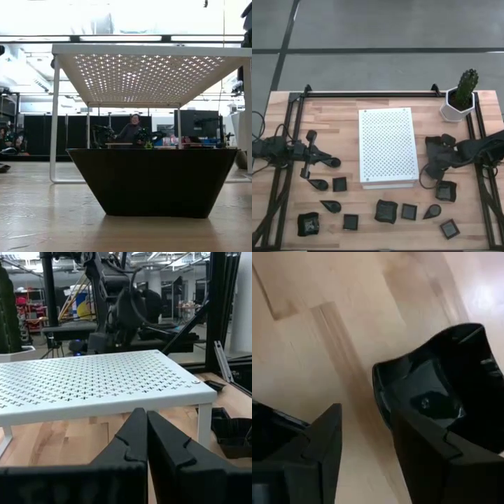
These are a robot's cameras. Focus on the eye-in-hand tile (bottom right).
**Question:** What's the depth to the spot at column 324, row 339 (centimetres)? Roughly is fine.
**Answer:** 16 cm.

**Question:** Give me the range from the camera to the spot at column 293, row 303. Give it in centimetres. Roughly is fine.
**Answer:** 15 cm.

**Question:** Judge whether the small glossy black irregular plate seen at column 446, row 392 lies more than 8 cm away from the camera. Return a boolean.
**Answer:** True

